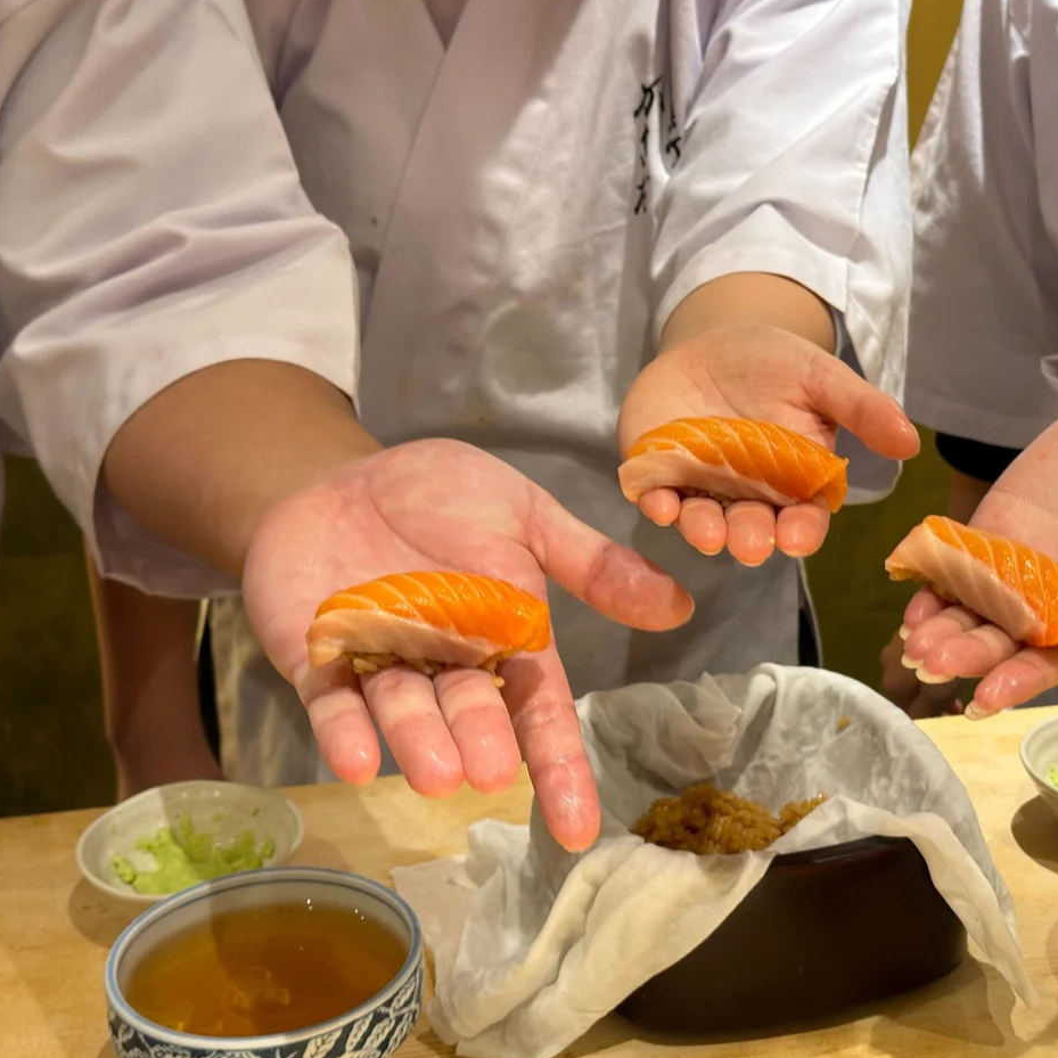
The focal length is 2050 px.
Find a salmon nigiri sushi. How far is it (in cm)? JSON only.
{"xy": [1009, 585], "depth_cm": 70.5}
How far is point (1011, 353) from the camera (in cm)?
109.0
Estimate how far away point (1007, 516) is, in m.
0.779
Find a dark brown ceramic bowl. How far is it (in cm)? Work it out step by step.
Location: (810, 943)
Endpoints: (624, 1016), (937, 892)
Apparent size = √((937 - 624)² + (1016 - 892)²) = 337 px
Physical size ≈ 11.6 cm
Distance = focal length × physical size / apparent size = 2050 × 11.6 / 337 = 70.6 cm
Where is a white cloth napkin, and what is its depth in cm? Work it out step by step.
Location: (656, 897)
Endpoints: (433, 952), (938, 752)
Apparent size = √((938 - 433)² + (952 - 752)²) = 543 px
Physical size ≈ 19.4 cm
Distance = focal length × physical size / apparent size = 2050 × 19.4 / 543 = 73.2 cm
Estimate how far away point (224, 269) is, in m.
0.794
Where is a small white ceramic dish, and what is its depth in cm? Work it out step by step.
Location: (169, 813)
Endpoints: (76, 850), (295, 809)
Apparent size = √((295 - 76)² + (850 - 809)²) = 223 px
Physical size ≈ 8.9 cm
Distance = focal length × physical size / apparent size = 2050 × 8.9 / 223 = 81.8 cm
